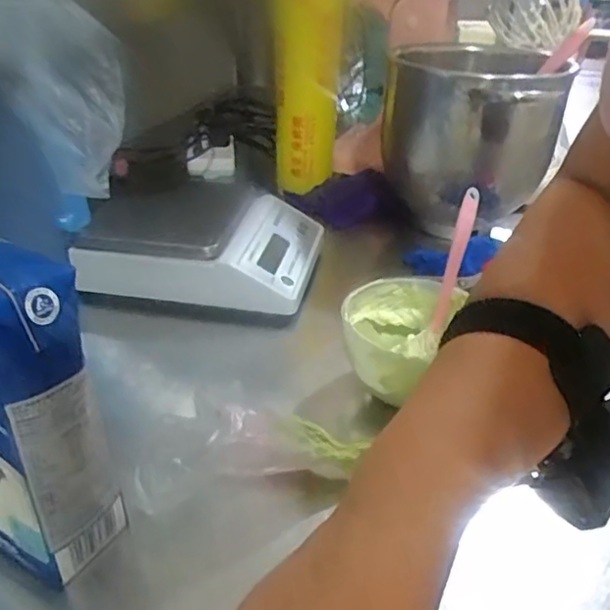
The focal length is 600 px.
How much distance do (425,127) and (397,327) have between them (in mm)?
294

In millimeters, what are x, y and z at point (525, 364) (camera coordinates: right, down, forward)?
(90, 24, 243)

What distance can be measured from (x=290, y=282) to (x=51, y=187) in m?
0.247

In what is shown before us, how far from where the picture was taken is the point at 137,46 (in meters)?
0.927

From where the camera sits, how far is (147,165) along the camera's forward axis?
0.948 meters

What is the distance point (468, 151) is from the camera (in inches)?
28.42

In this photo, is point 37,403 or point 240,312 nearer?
point 37,403

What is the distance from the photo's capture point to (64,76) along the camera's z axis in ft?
1.754

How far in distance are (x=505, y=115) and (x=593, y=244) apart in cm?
48.3

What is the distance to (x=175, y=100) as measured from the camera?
4.040 feet

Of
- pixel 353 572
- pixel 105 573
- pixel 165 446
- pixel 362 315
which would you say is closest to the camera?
pixel 353 572

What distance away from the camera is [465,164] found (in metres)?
0.730

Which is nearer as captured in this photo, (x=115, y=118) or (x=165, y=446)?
(x=165, y=446)

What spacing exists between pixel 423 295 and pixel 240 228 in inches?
8.79

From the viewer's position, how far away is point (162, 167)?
95.3cm

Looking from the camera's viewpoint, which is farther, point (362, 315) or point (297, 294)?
point (297, 294)

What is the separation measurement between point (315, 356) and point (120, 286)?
226mm

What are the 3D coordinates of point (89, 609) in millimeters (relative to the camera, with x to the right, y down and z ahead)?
(-129, 183, 360)

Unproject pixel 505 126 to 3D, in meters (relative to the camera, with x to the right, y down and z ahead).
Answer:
(0.236, -0.210, 0.707)

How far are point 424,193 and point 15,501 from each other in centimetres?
59.0

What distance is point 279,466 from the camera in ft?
1.314

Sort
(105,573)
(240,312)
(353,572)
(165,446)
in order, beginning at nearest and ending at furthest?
(353,572), (105,573), (165,446), (240,312)

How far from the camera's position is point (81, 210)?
0.591 m
